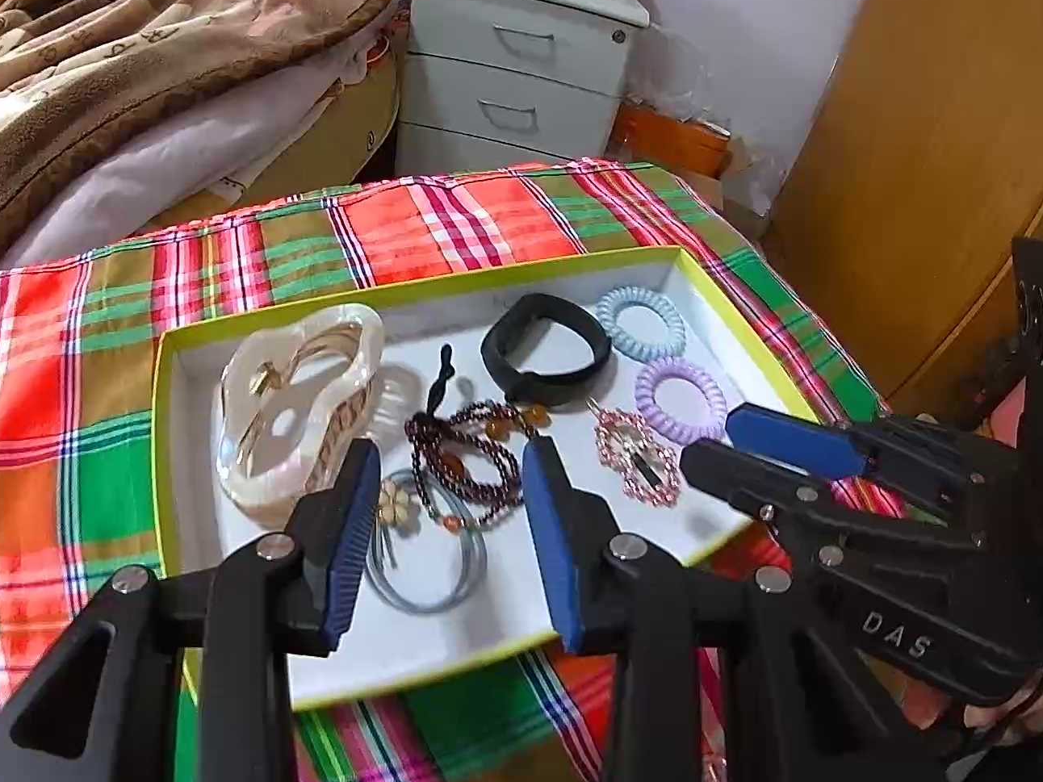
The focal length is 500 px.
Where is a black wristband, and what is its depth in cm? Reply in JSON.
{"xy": [552, 389], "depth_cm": 20.9}
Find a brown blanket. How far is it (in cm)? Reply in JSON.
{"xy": [103, 50], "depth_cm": 58.9}
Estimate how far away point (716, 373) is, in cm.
24.8
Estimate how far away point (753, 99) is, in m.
1.05
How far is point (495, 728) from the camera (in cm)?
12.9
